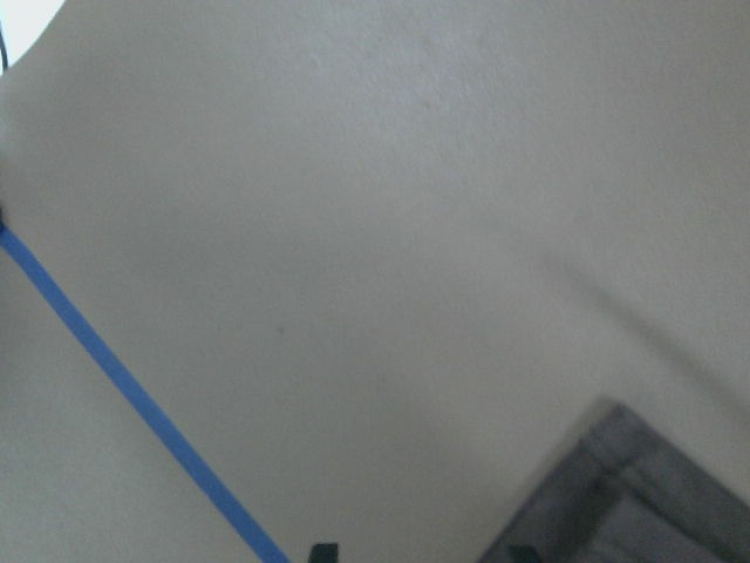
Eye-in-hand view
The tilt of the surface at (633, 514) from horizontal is 3 degrees.
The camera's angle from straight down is 16 degrees.
